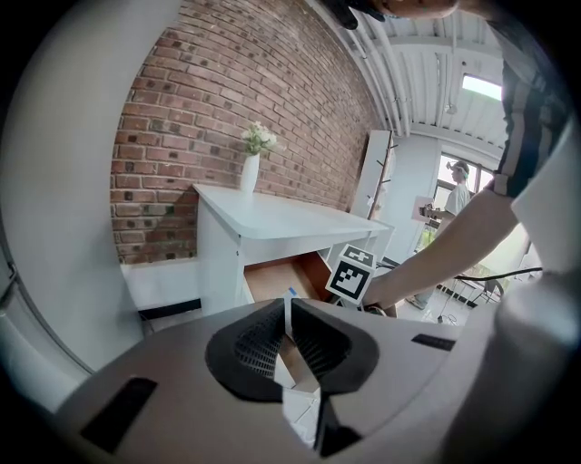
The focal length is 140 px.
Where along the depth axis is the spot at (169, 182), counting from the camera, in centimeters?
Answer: The spot at (169, 182) sits about 45.2 centimeters away.
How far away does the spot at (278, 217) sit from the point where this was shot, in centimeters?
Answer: Looks like 23.6 centimeters.
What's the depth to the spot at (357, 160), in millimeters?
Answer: 1490 millimeters.
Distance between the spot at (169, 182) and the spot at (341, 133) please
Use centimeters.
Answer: About 140.8 centimeters.
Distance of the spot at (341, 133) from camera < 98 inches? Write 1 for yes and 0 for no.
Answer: 1
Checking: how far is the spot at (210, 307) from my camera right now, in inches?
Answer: Depth: 18.4 inches.
